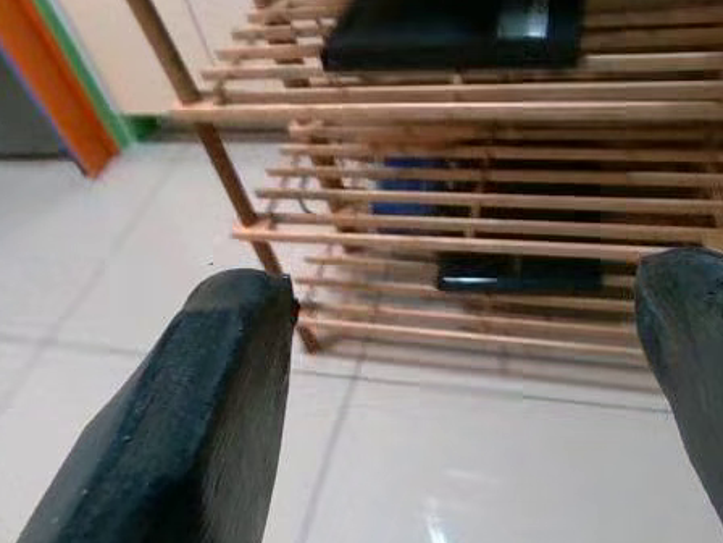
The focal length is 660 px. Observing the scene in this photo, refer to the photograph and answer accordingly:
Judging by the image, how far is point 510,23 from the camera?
0.588 metres

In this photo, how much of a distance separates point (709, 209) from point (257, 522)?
69.7 cm

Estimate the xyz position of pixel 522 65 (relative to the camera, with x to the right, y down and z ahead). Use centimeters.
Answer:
(14.8, -19.1, 58.2)

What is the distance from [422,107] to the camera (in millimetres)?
595

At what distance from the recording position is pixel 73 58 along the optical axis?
1380 millimetres

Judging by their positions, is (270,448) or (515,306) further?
(515,306)

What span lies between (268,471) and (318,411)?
2.932 feet

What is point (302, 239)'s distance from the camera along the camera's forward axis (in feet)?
2.834

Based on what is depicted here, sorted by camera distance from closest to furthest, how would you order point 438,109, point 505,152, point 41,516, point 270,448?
point 41,516 → point 270,448 → point 438,109 → point 505,152

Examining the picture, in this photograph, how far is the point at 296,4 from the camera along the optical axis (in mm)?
827

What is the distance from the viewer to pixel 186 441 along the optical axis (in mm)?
63

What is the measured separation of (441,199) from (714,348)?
0.745m

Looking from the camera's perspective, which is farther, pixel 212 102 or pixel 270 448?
pixel 212 102

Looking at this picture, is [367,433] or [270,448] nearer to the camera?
[270,448]

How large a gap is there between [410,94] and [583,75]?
0.539 ft

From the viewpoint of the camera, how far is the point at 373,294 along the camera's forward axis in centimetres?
103.2

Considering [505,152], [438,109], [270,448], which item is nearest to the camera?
[270,448]

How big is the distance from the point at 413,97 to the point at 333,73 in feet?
0.349

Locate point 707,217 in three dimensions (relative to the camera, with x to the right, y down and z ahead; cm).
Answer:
(38.9, -6.0, 69.7)

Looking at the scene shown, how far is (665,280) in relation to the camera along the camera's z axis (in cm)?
8.8

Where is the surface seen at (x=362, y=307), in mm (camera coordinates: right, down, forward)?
(2, 52, 976)

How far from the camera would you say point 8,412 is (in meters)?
1.086

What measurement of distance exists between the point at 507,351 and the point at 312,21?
20.81 inches
